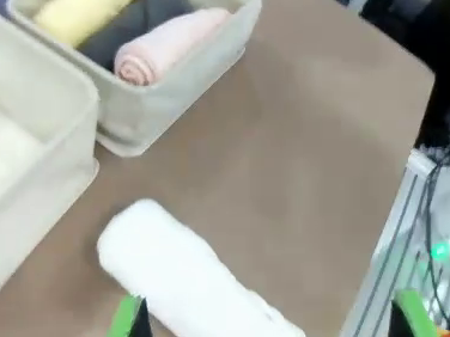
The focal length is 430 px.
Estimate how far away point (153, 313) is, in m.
0.382
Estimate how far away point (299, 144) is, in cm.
59.4
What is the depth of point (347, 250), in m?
0.537
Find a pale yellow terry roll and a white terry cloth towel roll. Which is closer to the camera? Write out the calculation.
Pale yellow terry roll: at (92, 0), depth ≈ 46.0 cm
White terry cloth towel roll: at (164, 265), depth ≈ 36.8 cm
Depths: 36.8 < 46.0
Closer to the camera: white terry cloth towel roll
